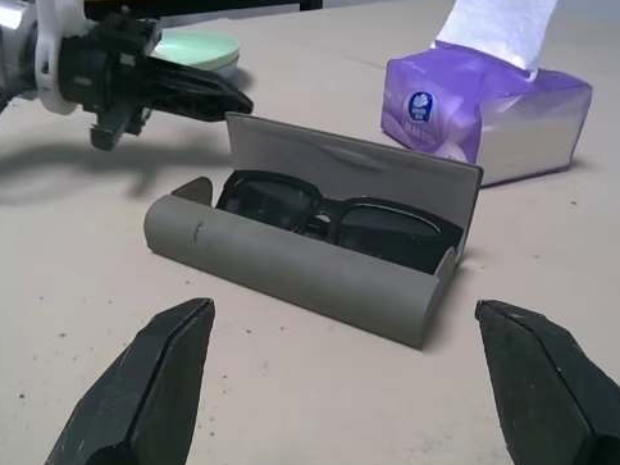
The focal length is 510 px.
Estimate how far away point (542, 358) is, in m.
0.094
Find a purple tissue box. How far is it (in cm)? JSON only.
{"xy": [457, 103], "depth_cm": 33.8}
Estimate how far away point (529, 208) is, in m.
0.326
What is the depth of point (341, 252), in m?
0.226
